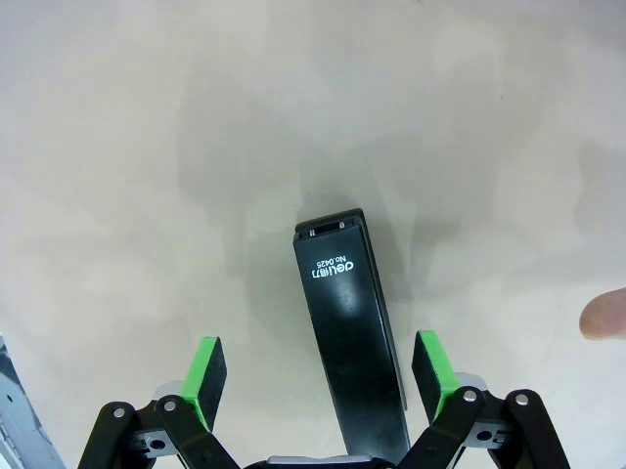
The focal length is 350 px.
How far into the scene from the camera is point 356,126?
15.5 centimetres

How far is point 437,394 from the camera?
9.9 centimetres

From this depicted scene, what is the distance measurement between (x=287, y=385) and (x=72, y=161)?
182 millimetres

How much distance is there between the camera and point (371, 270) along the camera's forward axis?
13.1 cm

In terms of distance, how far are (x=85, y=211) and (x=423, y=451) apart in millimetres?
203

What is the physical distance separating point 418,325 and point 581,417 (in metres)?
0.169

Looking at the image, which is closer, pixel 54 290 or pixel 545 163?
pixel 545 163

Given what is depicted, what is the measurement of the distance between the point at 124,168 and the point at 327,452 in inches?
8.34

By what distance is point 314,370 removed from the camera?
18.9 cm

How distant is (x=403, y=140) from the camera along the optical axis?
0.155 meters

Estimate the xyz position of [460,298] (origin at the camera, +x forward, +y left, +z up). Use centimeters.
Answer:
(17.1, -7.5, -2.9)

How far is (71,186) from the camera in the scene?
0.175 meters

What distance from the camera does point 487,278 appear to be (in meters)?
0.167

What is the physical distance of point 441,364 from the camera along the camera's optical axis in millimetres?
109

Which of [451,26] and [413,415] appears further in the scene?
[413,415]

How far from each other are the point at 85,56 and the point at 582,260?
0.306 m

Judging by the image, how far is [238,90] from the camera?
155 mm

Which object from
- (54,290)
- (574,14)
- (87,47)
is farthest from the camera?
(54,290)

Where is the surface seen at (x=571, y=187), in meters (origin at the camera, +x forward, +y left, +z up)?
(0.151, -0.136, 0.029)

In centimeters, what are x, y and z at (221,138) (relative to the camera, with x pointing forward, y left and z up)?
(16.2, 4.4, 5.0)

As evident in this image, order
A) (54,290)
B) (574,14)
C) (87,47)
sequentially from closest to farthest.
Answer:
1. (574,14)
2. (87,47)
3. (54,290)

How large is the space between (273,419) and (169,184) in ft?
0.495

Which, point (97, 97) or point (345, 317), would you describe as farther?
point (97, 97)
